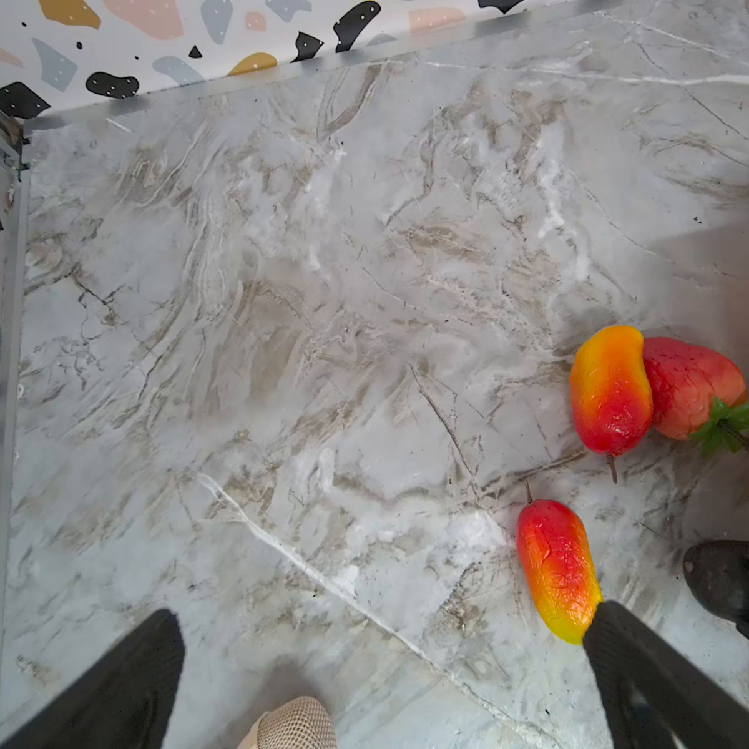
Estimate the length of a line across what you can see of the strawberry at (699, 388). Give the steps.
True span ≈ 5.7 cm
Edges: (676, 439), (716, 352)
Span in the image = √((716 − 676)² + (439 − 352)²) = 96 px
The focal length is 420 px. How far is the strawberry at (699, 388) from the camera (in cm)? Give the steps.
Depth = focal length × true span ÷ span in the image = 420 × 5.7 ÷ 96 = 24.9 cm
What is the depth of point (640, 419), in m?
0.258
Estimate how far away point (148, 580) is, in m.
0.295
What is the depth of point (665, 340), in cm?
29.0
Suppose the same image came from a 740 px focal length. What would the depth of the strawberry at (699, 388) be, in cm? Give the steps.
Depth = focal length × true span ÷ span in the image = 740 × 5.7 ÷ 96 = 43.9 cm
